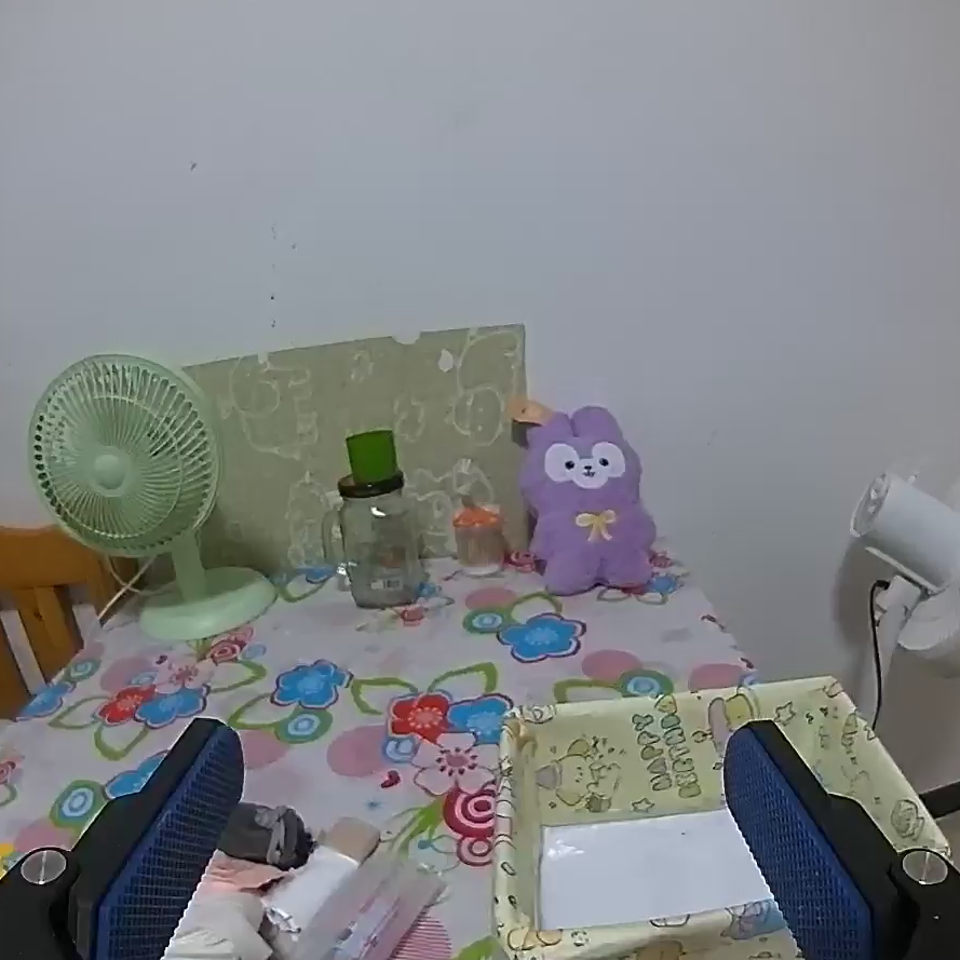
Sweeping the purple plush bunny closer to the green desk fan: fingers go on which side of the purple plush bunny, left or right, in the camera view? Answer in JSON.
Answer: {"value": "right"}
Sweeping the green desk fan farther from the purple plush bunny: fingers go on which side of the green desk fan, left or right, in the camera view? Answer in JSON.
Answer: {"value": "right"}
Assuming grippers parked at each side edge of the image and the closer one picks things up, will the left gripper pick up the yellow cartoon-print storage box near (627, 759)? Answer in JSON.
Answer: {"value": "no"}
